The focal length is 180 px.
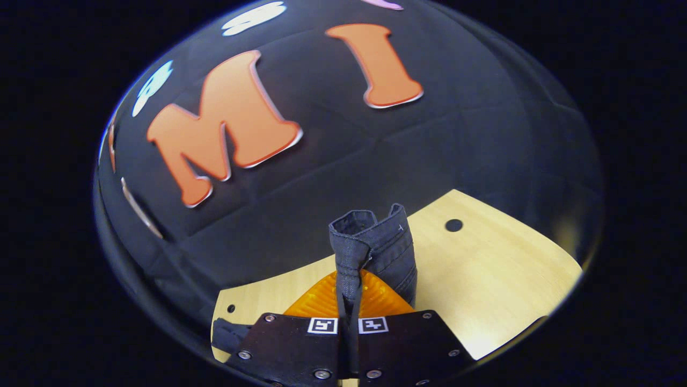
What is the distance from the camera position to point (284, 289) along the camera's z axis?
475 mm

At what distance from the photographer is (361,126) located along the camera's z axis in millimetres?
355

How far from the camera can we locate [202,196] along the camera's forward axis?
1.121ft

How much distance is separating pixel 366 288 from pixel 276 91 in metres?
0.394

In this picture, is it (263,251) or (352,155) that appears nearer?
(352,155)

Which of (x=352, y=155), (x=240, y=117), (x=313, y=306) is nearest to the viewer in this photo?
(x=313, y=306)

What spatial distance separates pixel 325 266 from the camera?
513 millimetres

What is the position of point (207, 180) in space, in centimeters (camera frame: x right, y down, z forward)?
(-34.0, -4.9, 32.5)

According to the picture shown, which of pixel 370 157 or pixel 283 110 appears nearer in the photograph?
pixel 283 110

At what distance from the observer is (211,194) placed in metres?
0.348

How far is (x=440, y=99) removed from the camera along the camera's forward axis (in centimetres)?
35.0

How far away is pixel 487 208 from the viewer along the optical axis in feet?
1.325

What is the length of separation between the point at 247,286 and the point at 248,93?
0.759 metres

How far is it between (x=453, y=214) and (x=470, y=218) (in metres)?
0.066

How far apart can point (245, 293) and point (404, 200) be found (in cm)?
72.8

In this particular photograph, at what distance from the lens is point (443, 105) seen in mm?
360

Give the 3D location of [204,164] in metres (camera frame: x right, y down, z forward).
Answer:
(-0.335, -0.092, 0.303)

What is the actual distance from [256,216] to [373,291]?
41.1 cm

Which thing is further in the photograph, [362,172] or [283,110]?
[362,172]

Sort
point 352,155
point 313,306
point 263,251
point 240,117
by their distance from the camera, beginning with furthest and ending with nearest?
point 263,251 > point 352,155 > point 240,117 > point 313,306

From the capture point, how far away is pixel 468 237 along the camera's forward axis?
0.361 metres

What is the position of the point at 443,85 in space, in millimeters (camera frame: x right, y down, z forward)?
(283, -365, 324)

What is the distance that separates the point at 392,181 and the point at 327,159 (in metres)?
0.194
